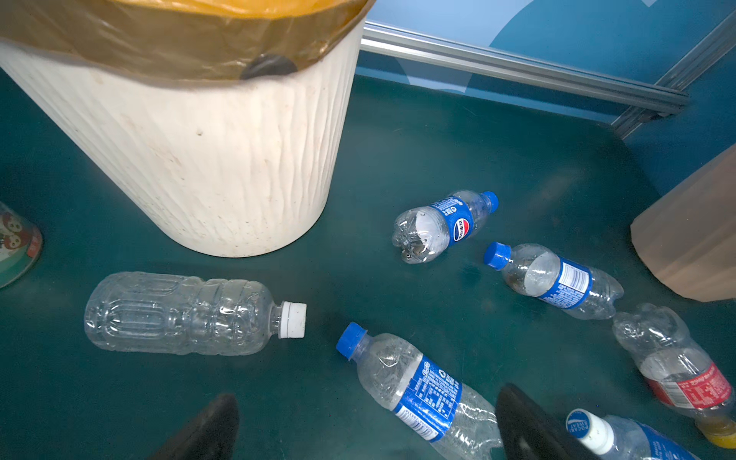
the blue-label bottle at pixel column 413, row 390 depth along approach from the gripper tips: 0.08 m
the blue-label bottle at pixel column 413, row 390 lateral offset from jaws: right by 0.04 m
